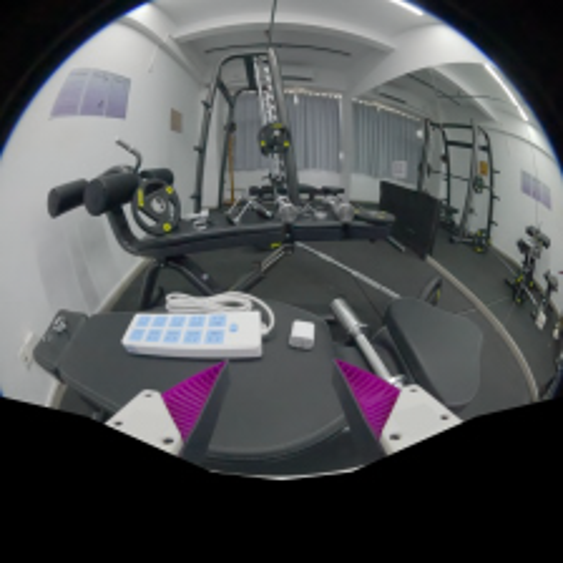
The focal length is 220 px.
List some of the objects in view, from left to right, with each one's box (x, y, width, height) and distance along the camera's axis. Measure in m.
1. black weight bench: [48, 168, 347, 141]; 0.513 m
2. white power strip: [121, 312, 140, 47]; 0.385 m
3. black weight plate: [131, 178, 50, 58]; 0.787 m
4. gray curtain: [234, 93, 108, 78]; 3.531 m
5. white charger adapter: [289, 322, 25, 27]; 0.401 m
6. gray curtain: [352, 103, 70, 80]; 3.701 m
7. black flat panel: [380, 181, 60, 78]; 2.054 m

